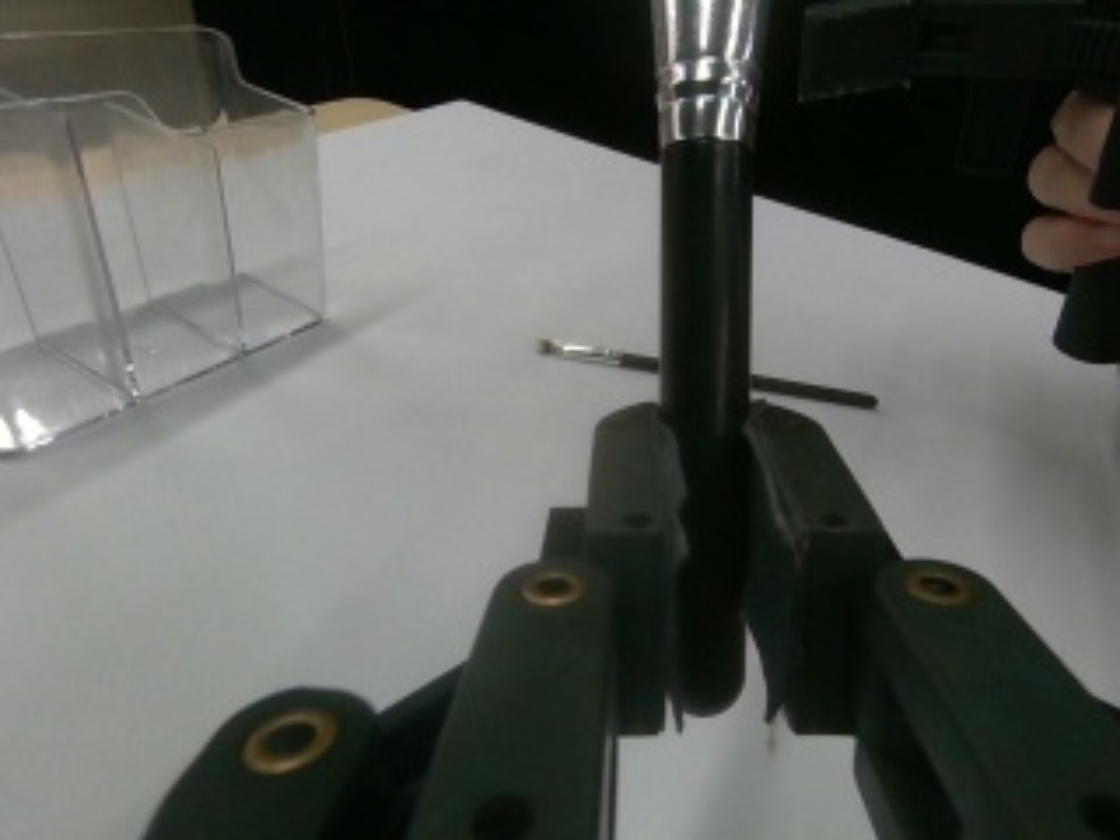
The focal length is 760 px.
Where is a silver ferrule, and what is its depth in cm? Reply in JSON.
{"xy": [708, 113], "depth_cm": 8.1}
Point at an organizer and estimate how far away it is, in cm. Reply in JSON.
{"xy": [106, 187], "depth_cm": 21.2}
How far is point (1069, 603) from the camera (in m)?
0.253
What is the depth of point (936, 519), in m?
0.277
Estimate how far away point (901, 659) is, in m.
0.055
